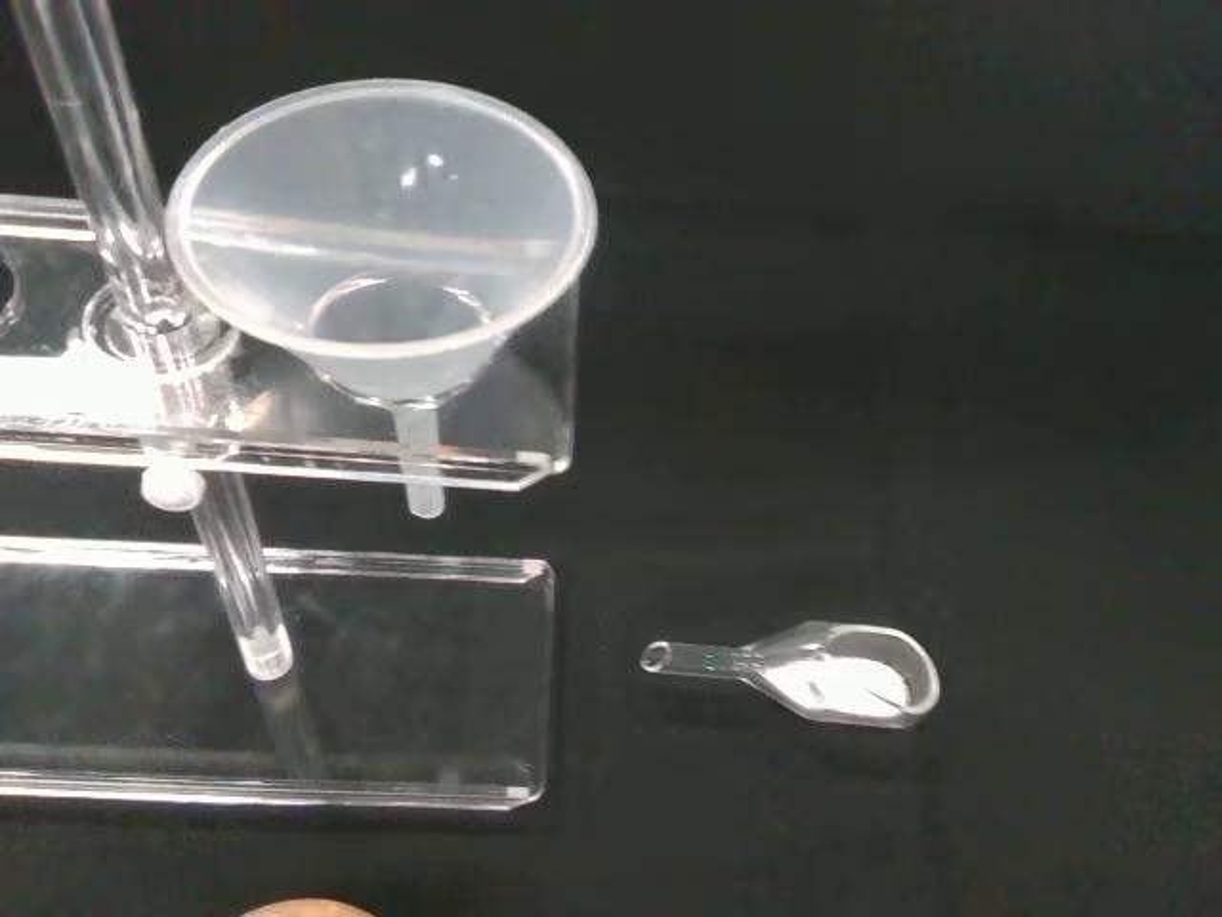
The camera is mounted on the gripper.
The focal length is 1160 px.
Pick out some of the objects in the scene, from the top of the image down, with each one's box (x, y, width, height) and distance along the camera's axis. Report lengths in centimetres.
- clear acrylic rack: [0, 0, 596, 810], 41.4 cm
- glass tube: [13, 0, 279, 680], 22.0 cm
- clear plastic funnel: [168, 80, 428, 375], 28.7 cm
- glass weighing scoop: [640, 621, 299, 107], 42.7 cm

